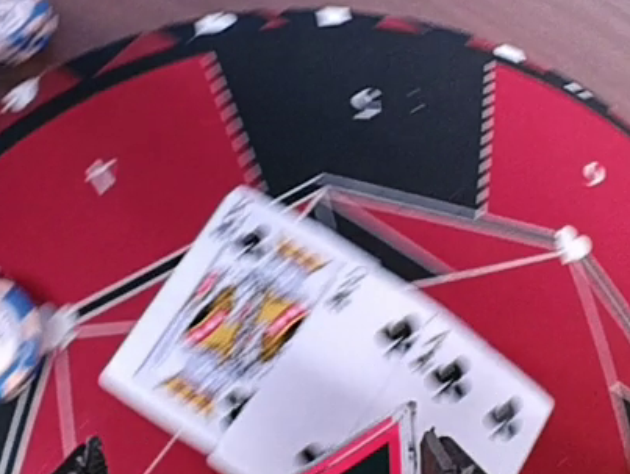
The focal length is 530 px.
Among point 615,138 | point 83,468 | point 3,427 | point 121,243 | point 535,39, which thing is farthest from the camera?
point 535,39

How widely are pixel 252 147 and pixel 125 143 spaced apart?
51 millimetres

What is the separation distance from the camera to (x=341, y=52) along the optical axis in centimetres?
23.4

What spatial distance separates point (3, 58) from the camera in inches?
7.80

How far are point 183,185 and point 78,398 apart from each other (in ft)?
0.286

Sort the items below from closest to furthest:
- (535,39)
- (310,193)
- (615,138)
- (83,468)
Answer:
(83,468)
(310,193)
(615,138)
(535,39)

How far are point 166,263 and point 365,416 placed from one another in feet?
0.283

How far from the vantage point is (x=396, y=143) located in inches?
8.59

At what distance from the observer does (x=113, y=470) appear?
151mm

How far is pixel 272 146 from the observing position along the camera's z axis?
20.8 cm

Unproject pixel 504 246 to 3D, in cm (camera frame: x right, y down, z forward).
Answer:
(7.7, 0.5, 20.8)

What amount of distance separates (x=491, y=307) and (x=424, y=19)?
0.495 ft

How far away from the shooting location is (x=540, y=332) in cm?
19.5

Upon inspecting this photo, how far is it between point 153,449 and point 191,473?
0.014 metres

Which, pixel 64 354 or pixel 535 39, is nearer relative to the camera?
pixel 64 354

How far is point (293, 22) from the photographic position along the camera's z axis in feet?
0.777

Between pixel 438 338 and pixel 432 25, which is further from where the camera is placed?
pixel 432 25

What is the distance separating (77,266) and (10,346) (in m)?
0.040

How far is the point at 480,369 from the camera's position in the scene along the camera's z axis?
18.0 cm

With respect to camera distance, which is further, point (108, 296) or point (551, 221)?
point (551, 221)

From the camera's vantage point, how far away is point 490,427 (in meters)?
0.174

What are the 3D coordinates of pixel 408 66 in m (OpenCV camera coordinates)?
(0.045, -0.079, 0.237)

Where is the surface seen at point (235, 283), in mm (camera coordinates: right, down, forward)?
(-27, 16, 181)
